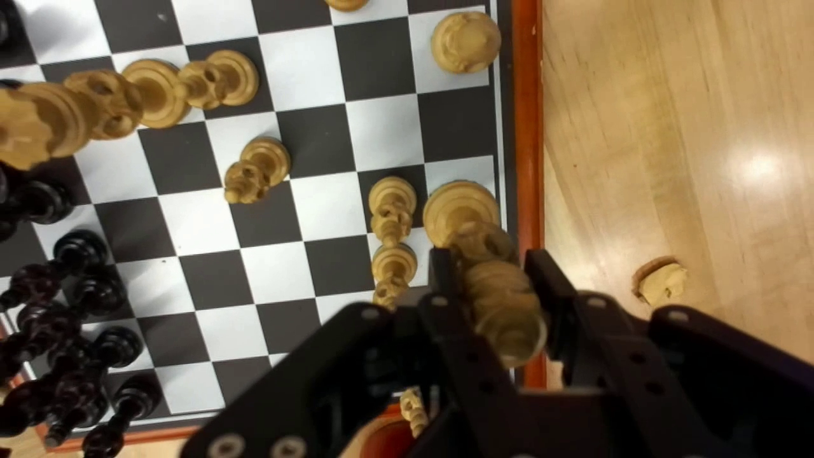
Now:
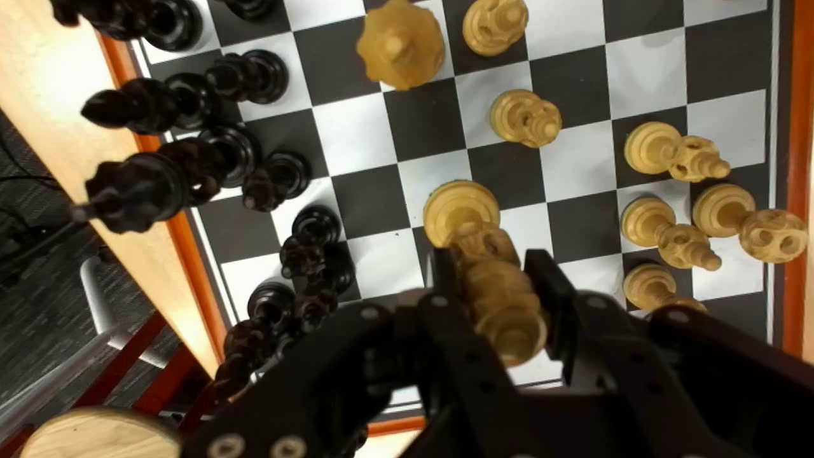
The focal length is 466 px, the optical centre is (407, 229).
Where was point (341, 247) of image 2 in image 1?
[109, 270]
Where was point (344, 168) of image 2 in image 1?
[107, 197]
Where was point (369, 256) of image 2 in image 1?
[138, 279]
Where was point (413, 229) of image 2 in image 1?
[179, 257]
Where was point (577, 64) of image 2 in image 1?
[321, 119]
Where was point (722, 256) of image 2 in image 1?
hidden
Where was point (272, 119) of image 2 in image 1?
hidden
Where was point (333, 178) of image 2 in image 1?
[96, 206]
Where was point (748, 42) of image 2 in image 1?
[474, 111]
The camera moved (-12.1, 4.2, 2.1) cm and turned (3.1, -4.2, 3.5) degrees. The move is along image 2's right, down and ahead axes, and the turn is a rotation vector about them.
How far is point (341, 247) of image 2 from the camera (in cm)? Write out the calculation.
Match in image 1: (109, 270)
Lens distortion: small
With the camera's turn undone = (109, 270) rotated by (-3.1, 4.2, -3.5) degrees = (157, 310)
Disparity in x = 157 - 341 = -184 px
Pixels from centre = 157 - 407 = -250 px
Depth = (focal length * move right - pixels from centre * move ahead) / disparity = (466 * (-12.1) - (-250) * 2.1) / (-184) = (-5638.6 - (-525)) / (-184) = -5113.6 / (-184) = 27.8 cm
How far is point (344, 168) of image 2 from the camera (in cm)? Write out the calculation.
Match in image 1: (107, 197)
Lens distortion: small
With the camera's turn undone = (107, 197) rotated by (-3.1, 4.2, -3.5) degrees = (153, 240)
Disparity in x = 153 - 344 = -191 px
Pixels from centre = 153 - 407 = -254 px
Depth = (focal length * move right - pixels from centre * move ahead) / disparity = (466 * (-12.1) - (-254) * 2.1) / (-191) = (-5638.6 - (-533.4)) / (-191) = -5105.2 / (-191) = 26.7 cm
